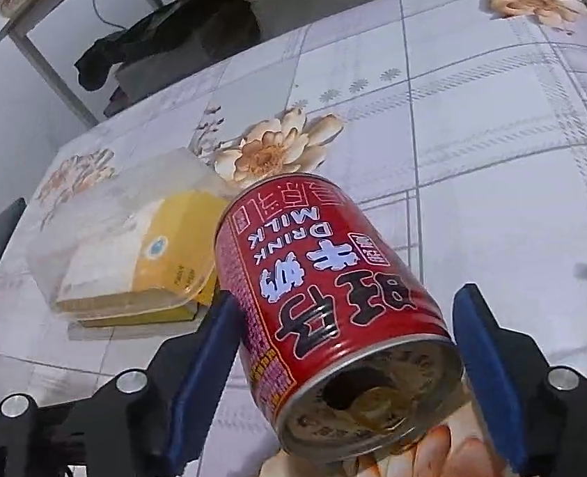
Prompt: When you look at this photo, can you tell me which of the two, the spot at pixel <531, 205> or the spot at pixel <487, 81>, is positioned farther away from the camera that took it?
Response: The spot at pixel <487, 81>

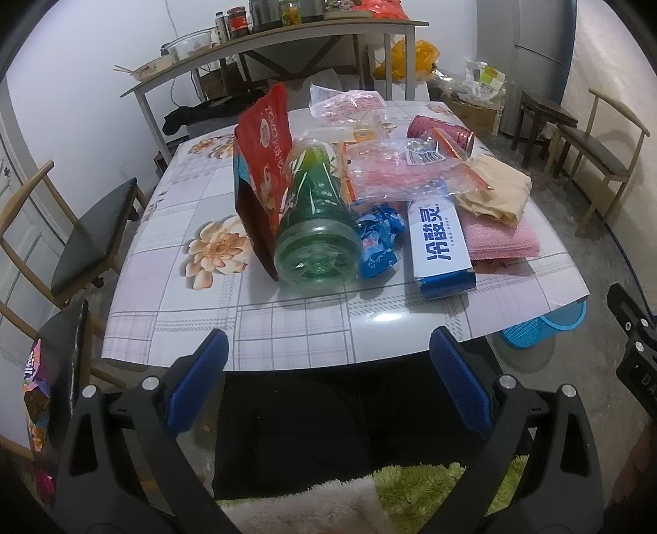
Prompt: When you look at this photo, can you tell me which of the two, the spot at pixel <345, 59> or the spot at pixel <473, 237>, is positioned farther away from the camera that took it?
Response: The spot at pixel <345, 59>

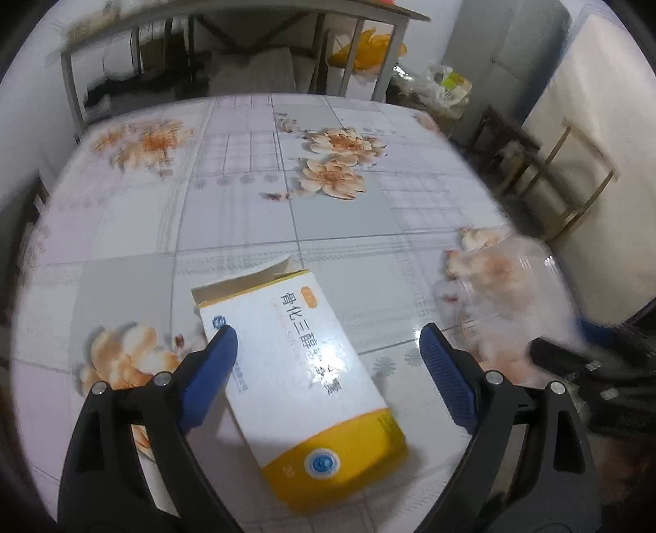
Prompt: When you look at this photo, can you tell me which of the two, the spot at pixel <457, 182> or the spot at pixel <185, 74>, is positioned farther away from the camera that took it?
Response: The spot at pixel <185, 74>

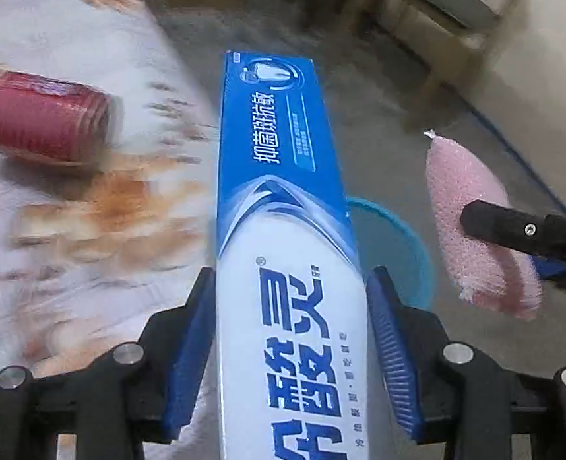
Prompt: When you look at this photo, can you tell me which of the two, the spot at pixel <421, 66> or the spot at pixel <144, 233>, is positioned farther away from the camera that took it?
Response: The spot at pixel <421, 66>

